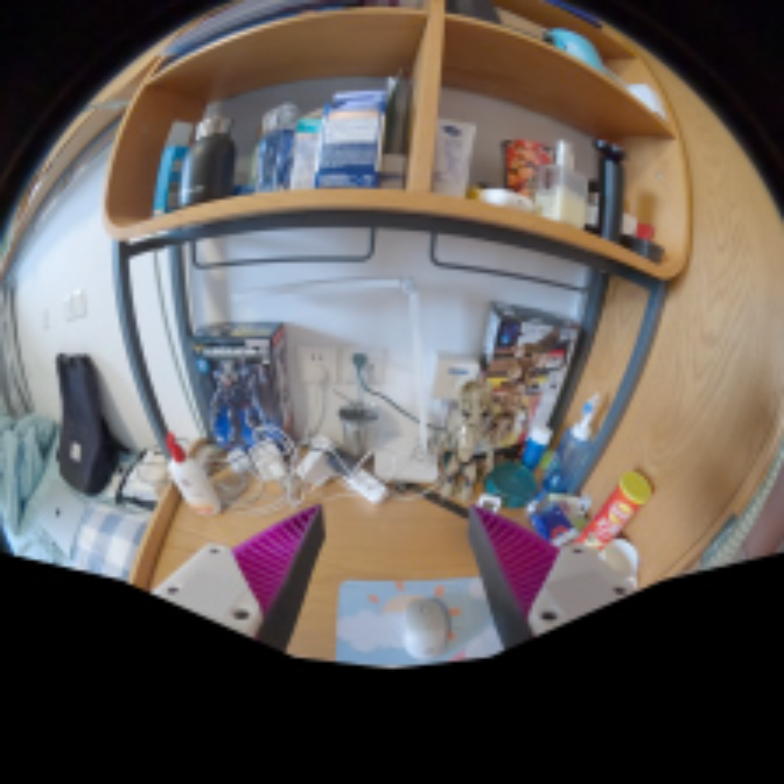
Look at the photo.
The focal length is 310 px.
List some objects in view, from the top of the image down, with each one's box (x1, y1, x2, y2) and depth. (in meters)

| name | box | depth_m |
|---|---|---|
| model kit box | [500, 140, 556, 200] | 0.310 |
| white desk lamp | [231, 276, 438, 483] | 0.679 |
| model kit box | [483, 301, 581, 444] | 0.561 |
| model kit box | [192, 322, 294, 448] | 0.546 |
| clear blue spray bottle | [542, 396, 598, 494] | 0.549 |
| white bottle with red cap | [168, 434, 220, 514] | 0.442 |
| white power strip | [298, 434, 388, 504] | 0.581 |
| red chip can | [574, 472, 651, 550] | 0.358 |
| blue mouse pad | [336, 578, 504, 665] | 0.363 |
| white computer mouse | [402, 598, 448, 662] | 0.353 |

